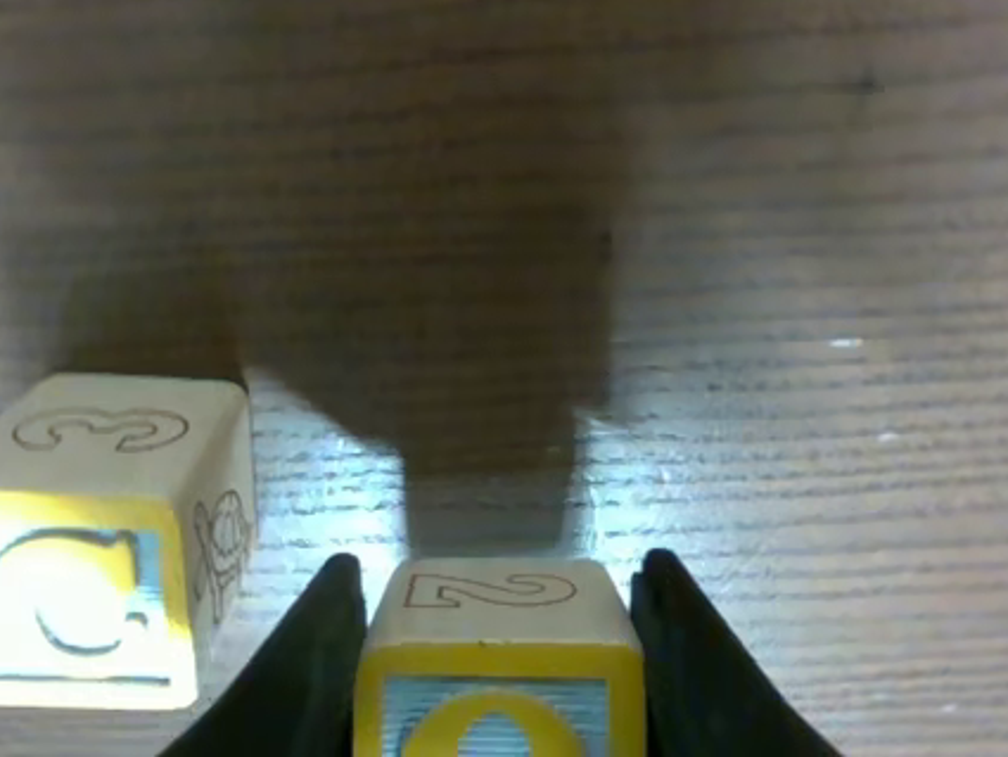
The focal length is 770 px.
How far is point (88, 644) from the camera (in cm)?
8.8
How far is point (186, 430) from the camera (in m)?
0.096
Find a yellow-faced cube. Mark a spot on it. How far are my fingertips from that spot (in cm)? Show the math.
Where the fingertips would meet: at (475, 604), depth ≈ 9.5 cm
Yellow-faced cube: at (84, 516), depth ≈ 8.2 cm
Ahead = object depth - fingertip depth = 8.2 - 9.5 = -1.3 cm
Right of the fingertips ≈ -4.2 cm
Down from the fingertips ≈ -1.4 cm
Distance = √(ahead² + right² + down²) = √((-1.3)² + (-4.2)² + (-1.4)²) = 4.6 cm
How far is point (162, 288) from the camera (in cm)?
10.5
